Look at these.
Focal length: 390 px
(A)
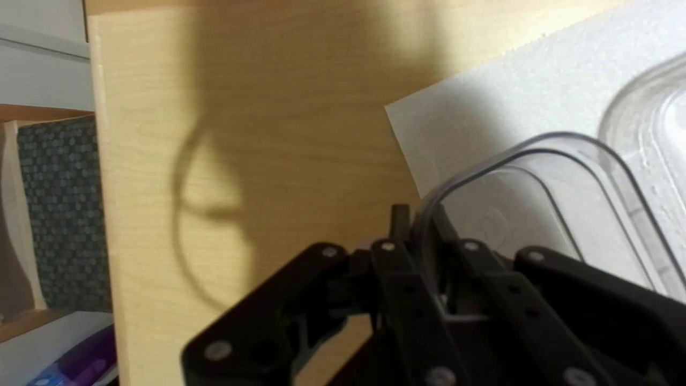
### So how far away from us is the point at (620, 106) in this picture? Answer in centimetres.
25.4

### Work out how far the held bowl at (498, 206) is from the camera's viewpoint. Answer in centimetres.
27.3

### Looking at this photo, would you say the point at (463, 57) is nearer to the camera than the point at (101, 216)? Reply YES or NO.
YES

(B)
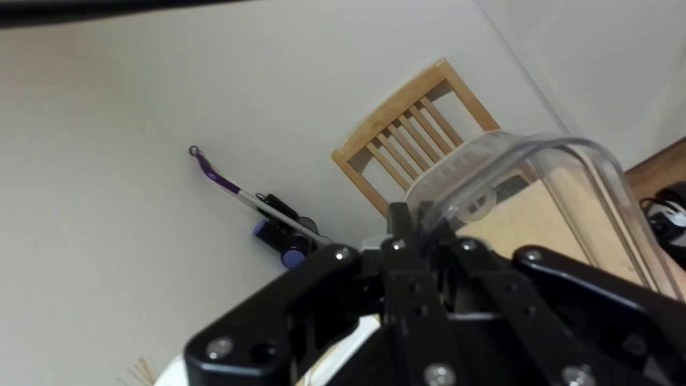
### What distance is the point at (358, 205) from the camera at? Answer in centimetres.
146.3

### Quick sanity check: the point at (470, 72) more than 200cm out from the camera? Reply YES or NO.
NO

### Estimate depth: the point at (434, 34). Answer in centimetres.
115.2

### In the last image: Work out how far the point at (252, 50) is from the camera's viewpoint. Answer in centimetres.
121.5

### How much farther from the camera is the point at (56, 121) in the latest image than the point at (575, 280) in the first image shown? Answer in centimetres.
94.0

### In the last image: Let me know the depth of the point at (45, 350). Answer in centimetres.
73.4

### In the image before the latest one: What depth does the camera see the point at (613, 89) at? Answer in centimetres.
25.4

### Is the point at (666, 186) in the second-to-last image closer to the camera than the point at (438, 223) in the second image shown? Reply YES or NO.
NO

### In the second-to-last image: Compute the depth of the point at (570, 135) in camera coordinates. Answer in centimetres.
26.0

